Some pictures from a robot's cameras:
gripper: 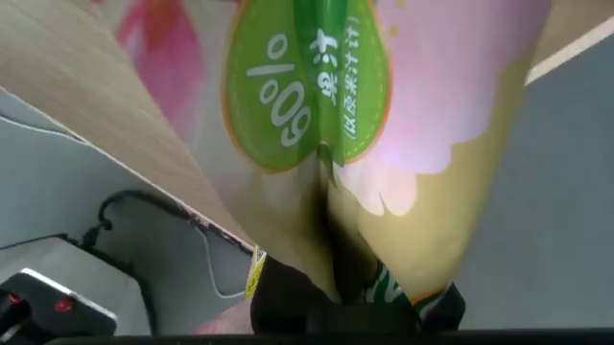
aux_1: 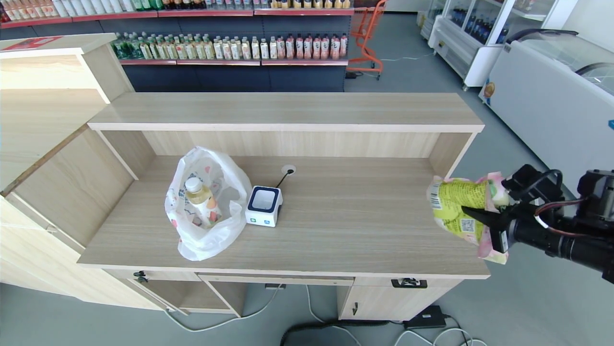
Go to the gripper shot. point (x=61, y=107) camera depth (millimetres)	359
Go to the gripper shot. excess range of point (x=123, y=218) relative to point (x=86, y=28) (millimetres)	582
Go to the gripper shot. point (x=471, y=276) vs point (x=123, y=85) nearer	point (x=123, y=85)
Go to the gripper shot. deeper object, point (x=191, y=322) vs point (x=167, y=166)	point (x=191, y=322)
